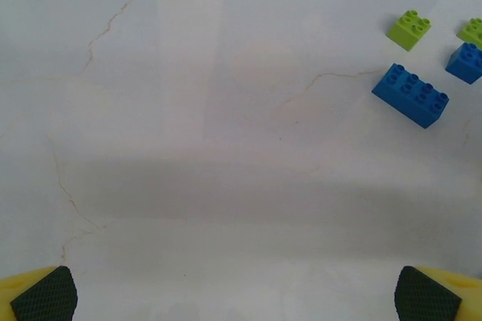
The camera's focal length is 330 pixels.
- Which half of a non-mirrored copy of this photo contains the lime green brick at <409, 29>, right or left? Answer in JSON.
- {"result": "right"}
- Is the lime green brick at <409, 29> more or less of a hazard to an arm working on the left side of the view than to one on the right? Answer in JSON.
- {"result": "less"}
- Someone sees this photo reflected in a mirror. Which half, right or left, should they look at to find the blue brick at <400, 88>? Answer in JSON.
- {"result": "left"}
- Viewed in portrait after an anticlockwise quarter-turn, does the blue brick at <400, 88> lie toward the top or bottom? Answer in JSON.
- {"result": "top"}
